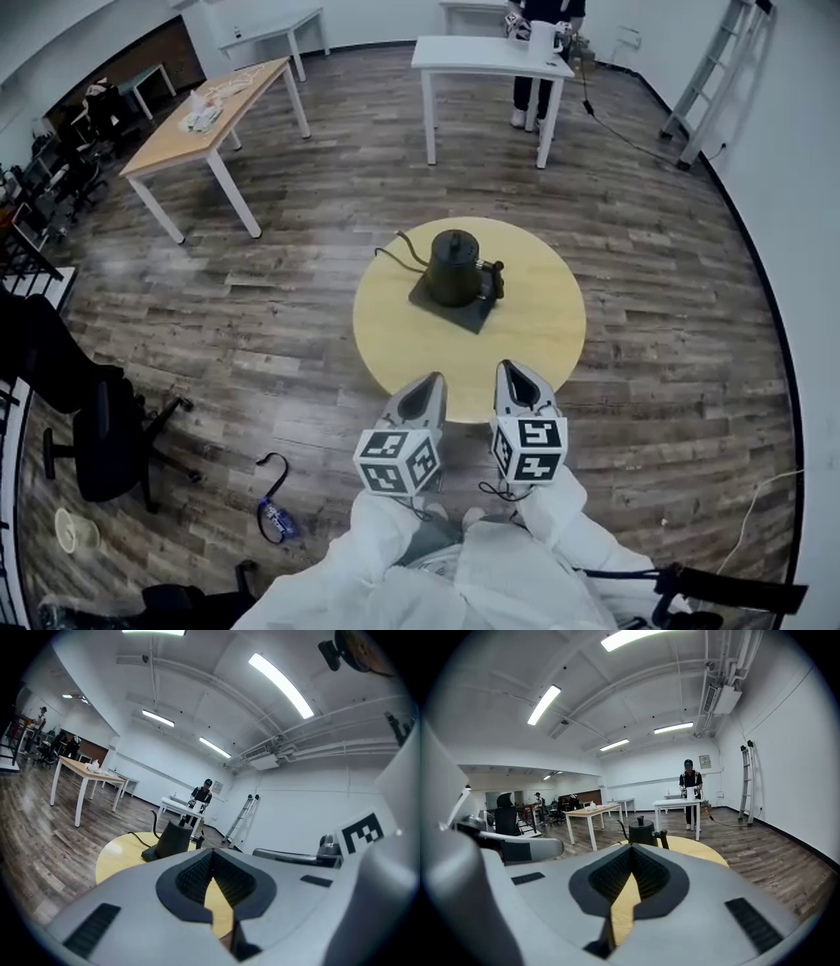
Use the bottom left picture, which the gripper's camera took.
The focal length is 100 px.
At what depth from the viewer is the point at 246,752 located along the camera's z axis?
349.1 cm

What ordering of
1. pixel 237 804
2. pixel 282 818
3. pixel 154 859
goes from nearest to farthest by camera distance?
pixel 154 859, pixel 282 818, pixel 237 804

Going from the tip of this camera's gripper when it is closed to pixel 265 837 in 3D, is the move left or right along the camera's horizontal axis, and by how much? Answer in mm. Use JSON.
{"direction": "right", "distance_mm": 1524}

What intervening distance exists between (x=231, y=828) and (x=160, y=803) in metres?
3.396

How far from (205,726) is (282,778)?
129.44 inches

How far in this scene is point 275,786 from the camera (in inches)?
113.73

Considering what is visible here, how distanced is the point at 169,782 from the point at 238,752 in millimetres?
3360

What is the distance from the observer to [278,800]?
260.3 cm

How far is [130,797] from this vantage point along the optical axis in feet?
12.541

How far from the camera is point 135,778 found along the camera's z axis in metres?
3.938

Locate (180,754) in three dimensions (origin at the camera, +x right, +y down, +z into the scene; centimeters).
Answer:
(-147.1, -212.1, 443.4)

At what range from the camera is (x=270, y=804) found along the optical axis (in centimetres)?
281.8

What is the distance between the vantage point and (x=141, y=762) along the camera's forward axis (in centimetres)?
390.0

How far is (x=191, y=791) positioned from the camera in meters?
4.768

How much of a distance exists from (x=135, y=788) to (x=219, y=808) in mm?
4331

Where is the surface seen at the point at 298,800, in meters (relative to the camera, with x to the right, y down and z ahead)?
(2.215, 0.068, 2.055)

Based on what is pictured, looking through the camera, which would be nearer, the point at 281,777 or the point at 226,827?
the point at 281,777

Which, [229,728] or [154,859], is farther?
[229,728]

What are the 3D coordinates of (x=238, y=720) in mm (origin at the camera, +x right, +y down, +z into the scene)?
(804, -2353, 2507)

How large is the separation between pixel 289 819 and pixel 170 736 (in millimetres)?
5692

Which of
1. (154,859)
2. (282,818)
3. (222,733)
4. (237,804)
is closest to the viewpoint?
(154,859)

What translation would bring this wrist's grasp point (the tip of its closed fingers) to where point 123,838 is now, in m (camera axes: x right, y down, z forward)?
(-0.451, 0.150, 0.275)

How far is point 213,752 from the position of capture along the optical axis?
15.107 feet

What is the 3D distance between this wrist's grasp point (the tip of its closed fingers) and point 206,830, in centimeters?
443.5

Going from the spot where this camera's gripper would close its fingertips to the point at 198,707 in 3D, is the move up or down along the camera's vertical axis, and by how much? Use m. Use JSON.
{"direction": "up", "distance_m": 2.922}

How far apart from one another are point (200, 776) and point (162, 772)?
1.858 meters

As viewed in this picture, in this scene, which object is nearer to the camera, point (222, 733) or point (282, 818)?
point (282, 818)
